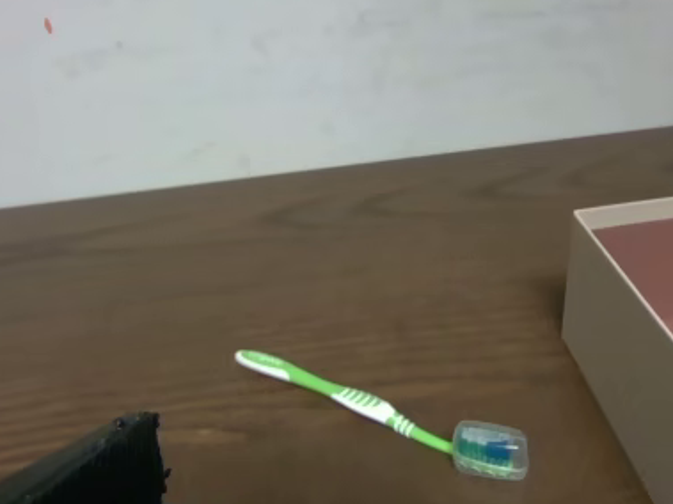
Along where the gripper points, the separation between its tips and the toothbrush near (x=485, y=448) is 133 mm.
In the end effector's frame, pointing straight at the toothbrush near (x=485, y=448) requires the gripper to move down.
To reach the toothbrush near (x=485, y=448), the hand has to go right.
